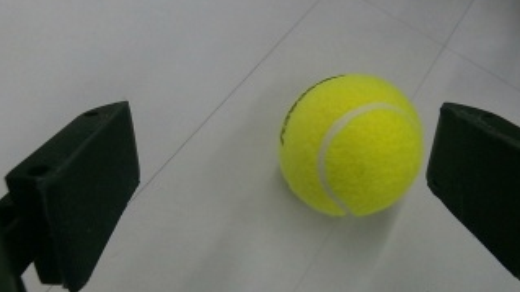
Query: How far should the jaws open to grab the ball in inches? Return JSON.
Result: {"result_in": 2.4}
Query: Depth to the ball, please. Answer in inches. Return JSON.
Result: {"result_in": 5.5}
